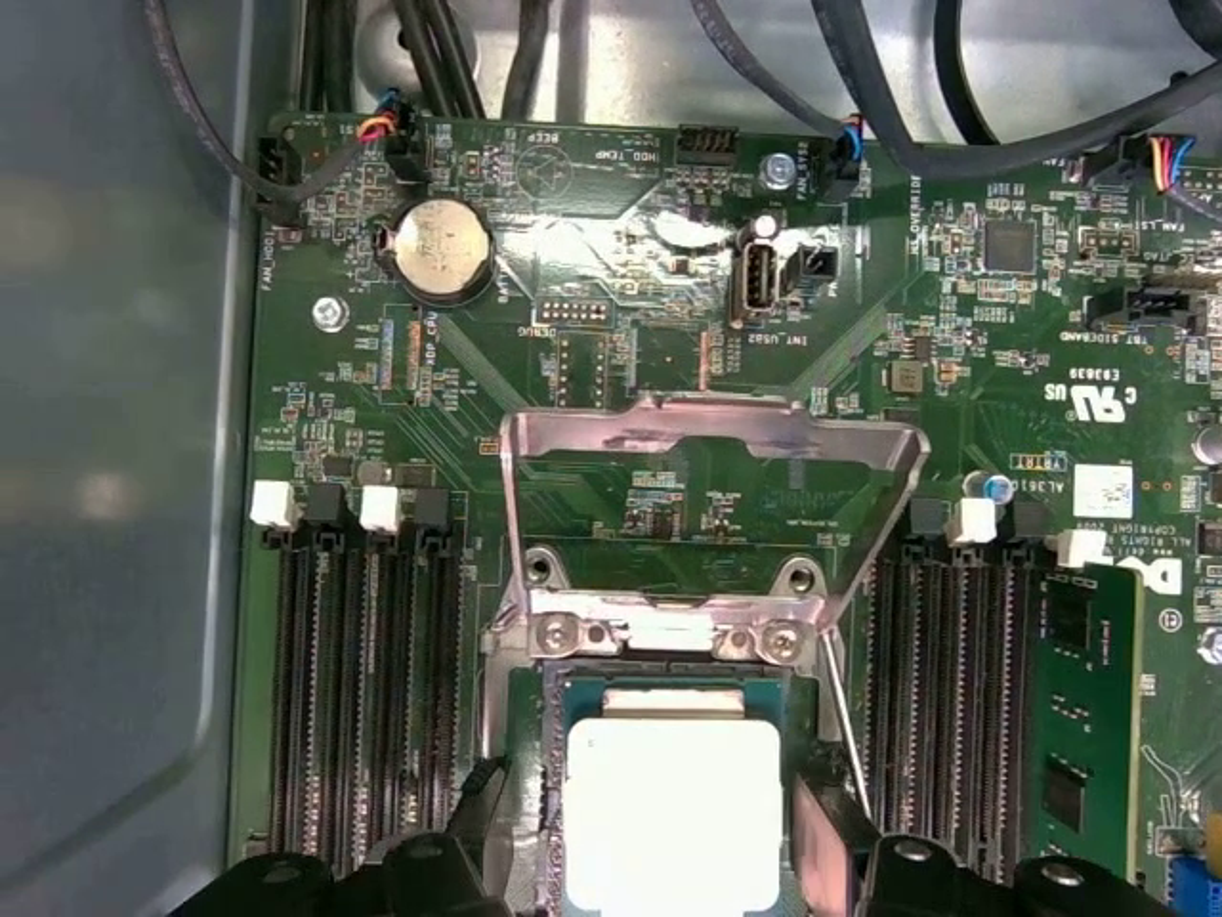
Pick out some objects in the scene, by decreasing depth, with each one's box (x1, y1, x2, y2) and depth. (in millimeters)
1. black cable: [500, 0, 550, 120]; 179 mm
2. black cable: [323, 0, 355, 113]; 178 mm
3. black cable: [298, 0, 323, 111]; 175 mm
4. black cable: [420, 0, 485, 118]; 174 mm
5. black cable: [393, 0, 456, 117]; 174 mm
6. black cable: [934, 0, 997, 145]; 170 mm
7. black memory slot: [863, 558, 901, 821]; 160 mm
8. black memory slot: [918, 558, 962, 842]; 160 mm
9. black memory slot: [414, 535, 460, 829]; 158 mm
10. black memory slot: [367, 548, 414, 844]; 158 mm
11. black memory slot: [323, 544, 367, 875]; 157 mm
12. black memory slot: [283, 548, 317, 852]; 157 mm
13. black memory slot: [313, 548, 348, 864]; 157 mm
14. green motherboard: [231, 118, 1222, 894]; 157 mm
15. black memory slot: [269, 541, 309, 852]; 156 mm
16. black cable: [143, 0, 361, 204]; 124 mm
17. black cable: [811, 0, 1222, 180]; 117 mm
18. black cable: [689, 0, 842, 138]; 116 mm

